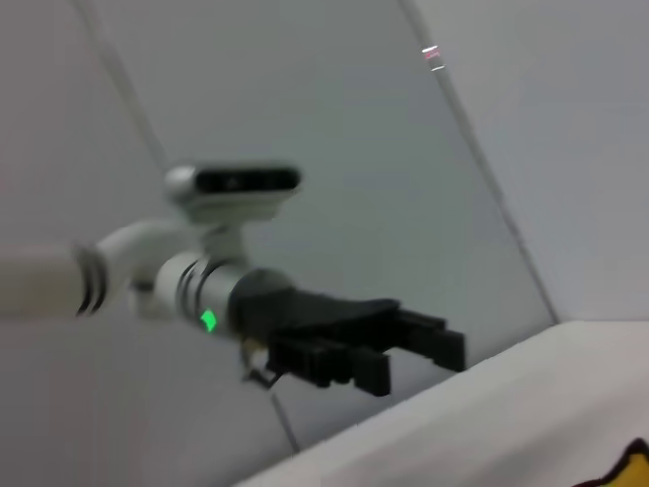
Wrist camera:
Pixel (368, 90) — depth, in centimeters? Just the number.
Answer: 83.4
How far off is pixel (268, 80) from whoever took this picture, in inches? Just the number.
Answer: 31.1
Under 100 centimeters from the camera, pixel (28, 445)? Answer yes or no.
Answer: Yes
